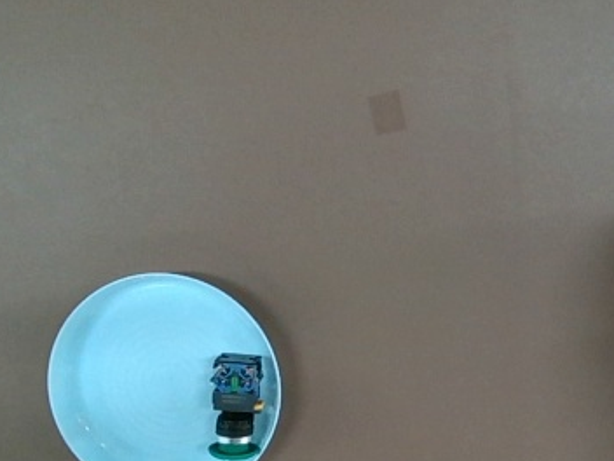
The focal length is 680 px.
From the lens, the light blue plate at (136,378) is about 55.8 centimeters away.
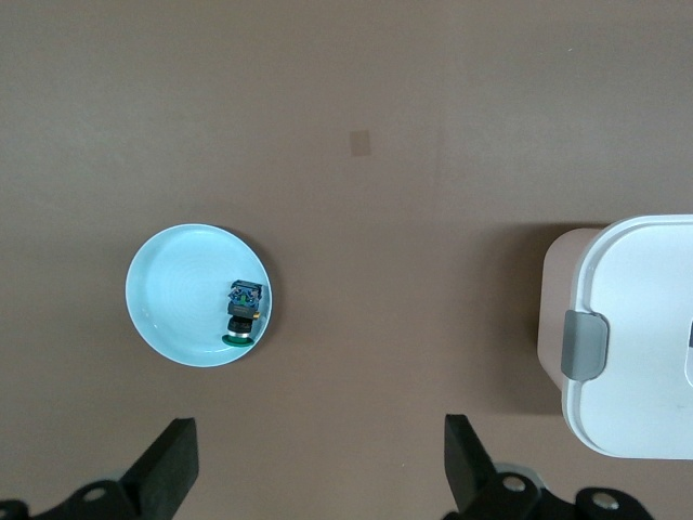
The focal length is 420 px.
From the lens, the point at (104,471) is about 59.3 centimeters away.
